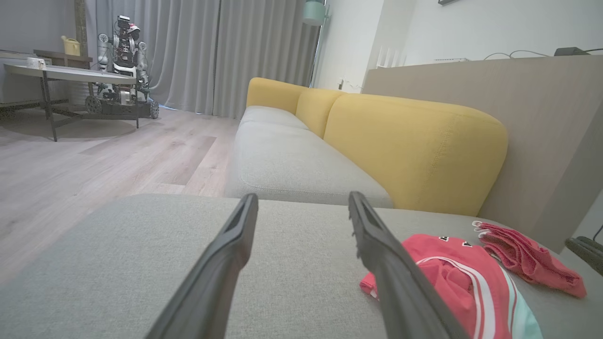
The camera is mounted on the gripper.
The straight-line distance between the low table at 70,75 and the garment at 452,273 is 2.2 metres.
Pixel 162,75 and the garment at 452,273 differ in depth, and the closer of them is the garment at 452,273.
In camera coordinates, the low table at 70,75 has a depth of 1.5 metres.
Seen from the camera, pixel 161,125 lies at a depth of 2.4 metres.
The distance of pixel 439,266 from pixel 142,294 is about 0.3 metres.
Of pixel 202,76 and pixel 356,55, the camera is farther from pixel 202,76.
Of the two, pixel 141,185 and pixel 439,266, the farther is pixel 141,185.
